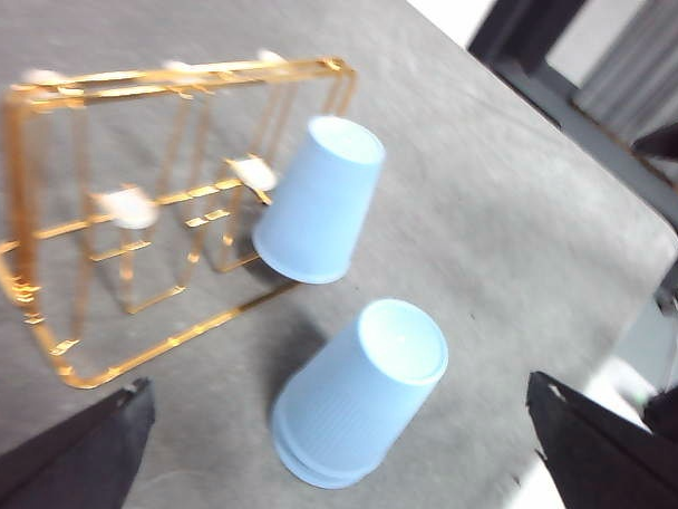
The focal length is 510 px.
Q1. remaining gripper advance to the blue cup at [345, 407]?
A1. 0.14 meters

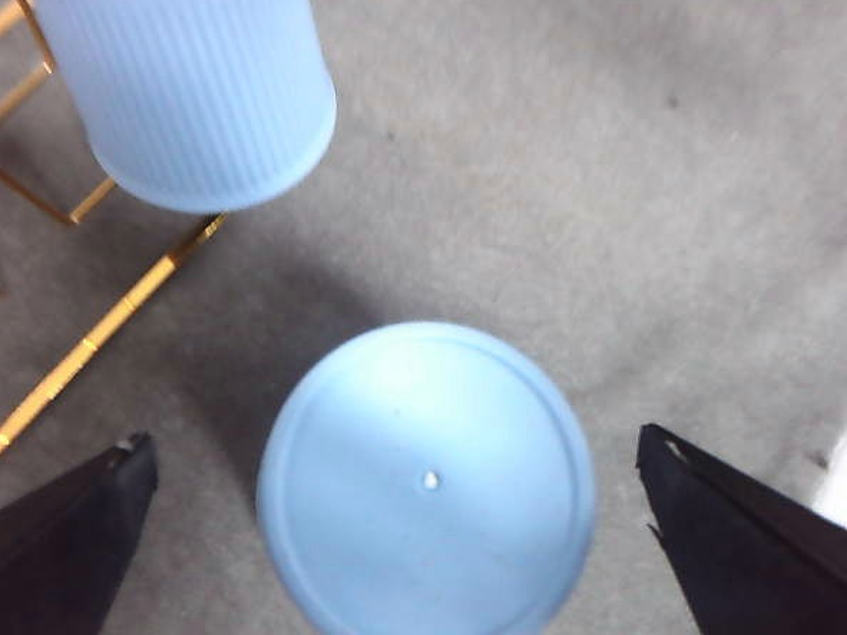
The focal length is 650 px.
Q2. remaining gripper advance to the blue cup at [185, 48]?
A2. 0.06 meters

